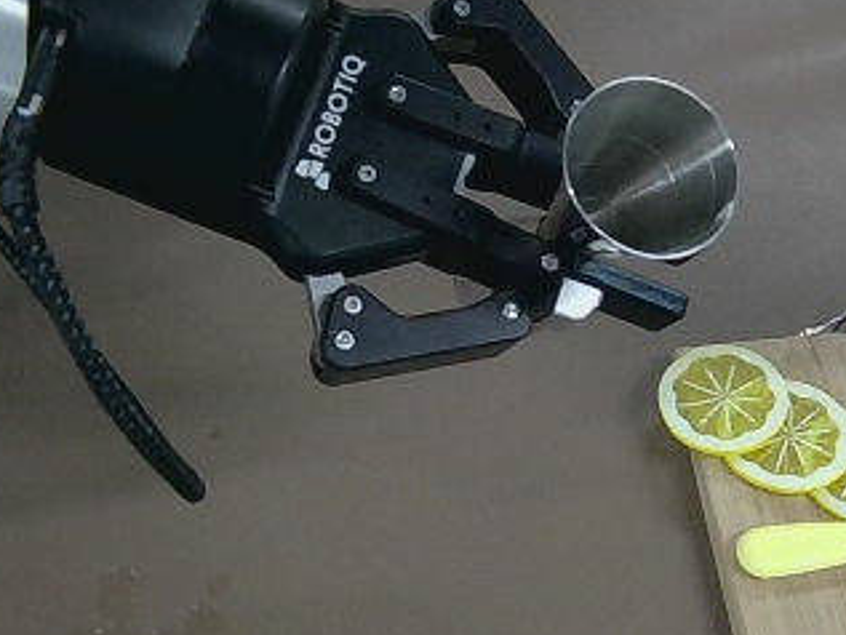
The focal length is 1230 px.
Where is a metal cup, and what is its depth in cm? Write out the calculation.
Location: (655, 166)
Opposite edges: (649, 78), (649, 260)
Apparent size = 260 − 78 = 182 px
Real size ≈ 5.4 cm
Depth = focal length × real size / apparent size = 1230 × 5.4 / 182 = 36.5 cm
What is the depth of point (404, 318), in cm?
35.6
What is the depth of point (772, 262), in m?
0.629
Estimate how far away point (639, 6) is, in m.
0.745
